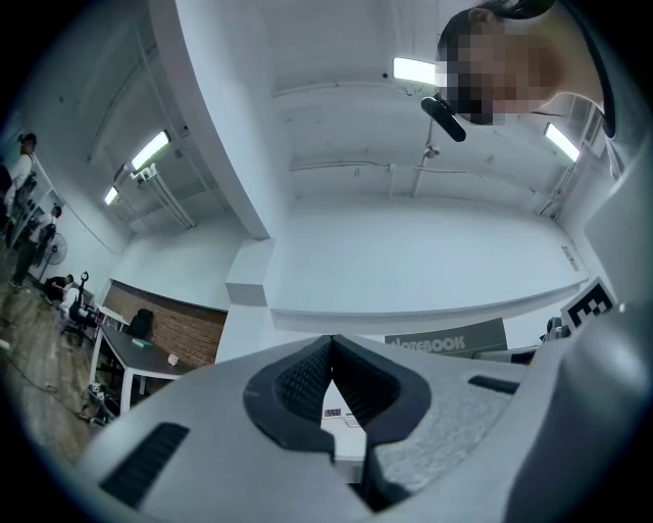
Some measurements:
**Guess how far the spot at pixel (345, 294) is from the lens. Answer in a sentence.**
The photo places the spot at pixel (345, 294) at a depth of 4.1 feet.

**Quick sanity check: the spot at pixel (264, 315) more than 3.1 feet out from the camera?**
Yes.

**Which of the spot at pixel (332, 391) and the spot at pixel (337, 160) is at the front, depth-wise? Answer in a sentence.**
Out of the spot at pixel (332, 391) and the spot at pixel (337, 160), closest to the camera is the spot at pixel (332, 391).

